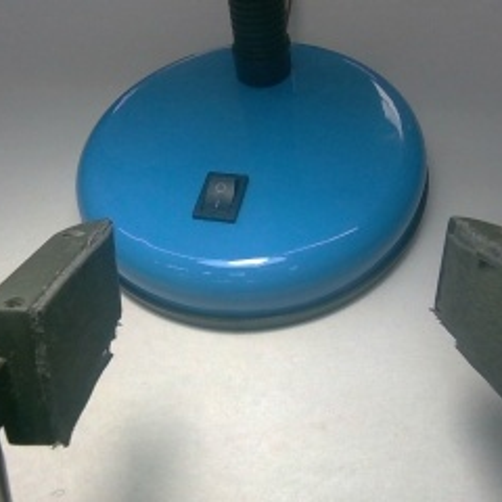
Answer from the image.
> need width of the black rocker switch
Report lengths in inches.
0.6 in
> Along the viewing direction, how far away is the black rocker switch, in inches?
6.2 in
